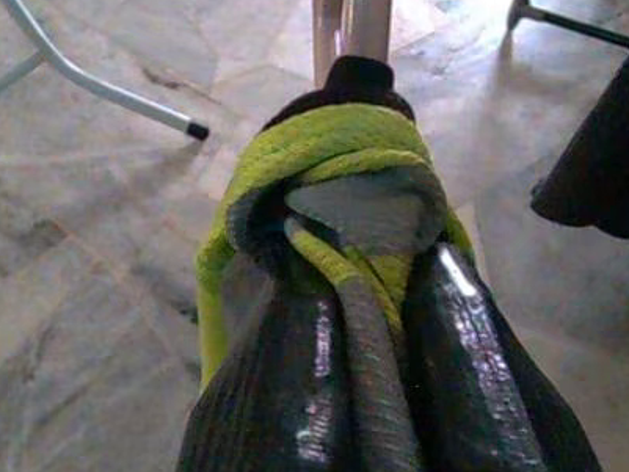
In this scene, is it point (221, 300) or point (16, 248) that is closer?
point (221, 300)

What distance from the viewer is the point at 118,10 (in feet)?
3.87

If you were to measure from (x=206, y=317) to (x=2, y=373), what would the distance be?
2.632 ft

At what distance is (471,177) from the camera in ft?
3.12

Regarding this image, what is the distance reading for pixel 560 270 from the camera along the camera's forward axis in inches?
34.53

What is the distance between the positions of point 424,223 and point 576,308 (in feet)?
2.79

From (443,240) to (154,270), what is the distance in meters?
0.82

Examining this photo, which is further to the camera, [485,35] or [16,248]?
[485,35]

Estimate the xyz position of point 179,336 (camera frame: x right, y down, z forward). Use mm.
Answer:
(-173, 129, 817)

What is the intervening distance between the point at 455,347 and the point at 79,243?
89.7 centimetres

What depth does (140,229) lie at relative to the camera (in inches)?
35.57

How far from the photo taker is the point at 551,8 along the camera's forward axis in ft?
3.89

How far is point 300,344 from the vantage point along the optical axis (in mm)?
61

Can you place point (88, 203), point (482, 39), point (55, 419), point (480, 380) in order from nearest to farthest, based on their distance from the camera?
point (480, 380), point (55, 419), point (88, 203), point (482, 39)

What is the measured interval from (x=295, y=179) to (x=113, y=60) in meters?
1.12

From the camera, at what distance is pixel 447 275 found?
72 millimetres

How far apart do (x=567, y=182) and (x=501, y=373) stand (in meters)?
0.58

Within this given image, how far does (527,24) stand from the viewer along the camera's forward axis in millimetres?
1152

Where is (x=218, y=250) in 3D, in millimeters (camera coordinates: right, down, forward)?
(-13, 2, 85)

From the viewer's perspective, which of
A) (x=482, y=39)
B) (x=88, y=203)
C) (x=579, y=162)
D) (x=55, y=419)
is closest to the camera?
(x=579, y=162)

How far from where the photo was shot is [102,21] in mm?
1159

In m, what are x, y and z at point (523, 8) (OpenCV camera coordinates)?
(0.365, -0.399, 1.105)
